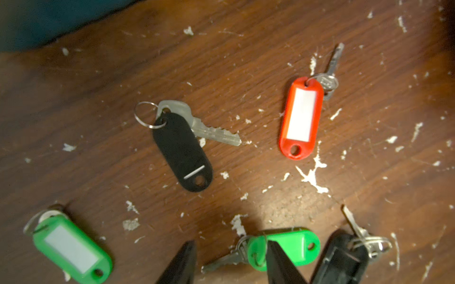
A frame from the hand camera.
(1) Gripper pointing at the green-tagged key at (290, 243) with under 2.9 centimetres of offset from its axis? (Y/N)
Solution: N
